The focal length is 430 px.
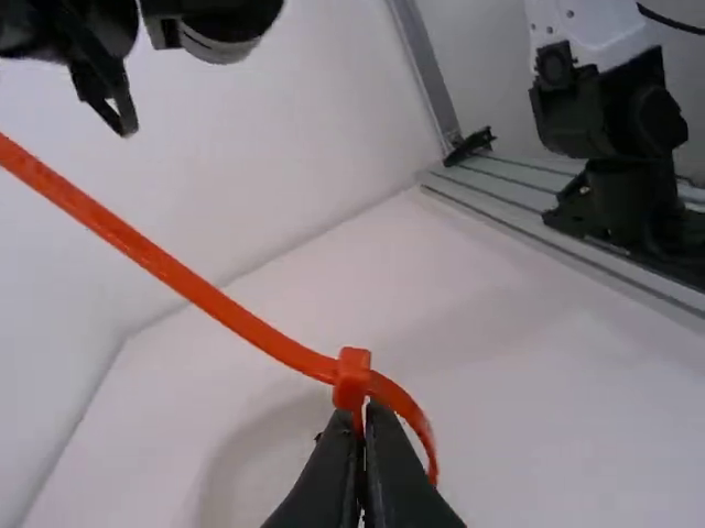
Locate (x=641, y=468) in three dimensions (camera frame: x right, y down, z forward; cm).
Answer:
(16.7, 12.0, 25.5)

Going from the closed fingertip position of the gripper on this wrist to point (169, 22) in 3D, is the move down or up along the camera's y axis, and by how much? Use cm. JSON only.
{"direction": "up", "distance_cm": 15.4}

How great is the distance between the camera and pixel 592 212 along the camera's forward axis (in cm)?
42.8

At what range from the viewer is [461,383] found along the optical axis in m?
0.38

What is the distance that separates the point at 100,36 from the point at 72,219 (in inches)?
28.03

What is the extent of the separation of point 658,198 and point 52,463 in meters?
0.77

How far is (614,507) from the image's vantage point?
24.4cm

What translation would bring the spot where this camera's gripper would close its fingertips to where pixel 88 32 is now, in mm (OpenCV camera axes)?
(-117, -135, 87)

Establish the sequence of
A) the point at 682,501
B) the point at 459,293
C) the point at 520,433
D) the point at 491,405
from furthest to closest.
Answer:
the point at 459,293
the point at 491,405
the point at 520,433
the point at 682,501

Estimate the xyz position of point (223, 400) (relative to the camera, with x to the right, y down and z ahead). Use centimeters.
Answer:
(-16.6, 15.9, 51.3)

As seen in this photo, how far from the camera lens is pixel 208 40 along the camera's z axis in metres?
0.21

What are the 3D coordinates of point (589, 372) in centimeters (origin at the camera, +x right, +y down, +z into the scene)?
(17.5, 8.0, 32.7)

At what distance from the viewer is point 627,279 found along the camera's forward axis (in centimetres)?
37.8

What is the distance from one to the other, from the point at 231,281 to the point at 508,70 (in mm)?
662

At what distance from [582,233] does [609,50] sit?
17.5 cm

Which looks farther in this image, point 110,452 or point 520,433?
point 110,452

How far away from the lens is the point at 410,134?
87.0 cm

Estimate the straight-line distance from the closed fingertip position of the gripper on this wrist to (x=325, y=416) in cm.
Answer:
32.0

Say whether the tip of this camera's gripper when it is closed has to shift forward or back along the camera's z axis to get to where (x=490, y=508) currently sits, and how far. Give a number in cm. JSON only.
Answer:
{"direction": "forward", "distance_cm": 17.8}

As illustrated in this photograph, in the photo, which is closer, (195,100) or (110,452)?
(110,452)

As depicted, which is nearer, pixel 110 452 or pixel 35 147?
pixel 110 452

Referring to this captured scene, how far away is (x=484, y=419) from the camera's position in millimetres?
333

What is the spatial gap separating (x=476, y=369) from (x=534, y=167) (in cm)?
36.2

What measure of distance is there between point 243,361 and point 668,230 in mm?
494

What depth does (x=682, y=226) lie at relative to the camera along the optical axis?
354 mm

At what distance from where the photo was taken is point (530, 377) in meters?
0.35

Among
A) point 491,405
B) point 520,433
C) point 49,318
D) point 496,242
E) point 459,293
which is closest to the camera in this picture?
point 520,433
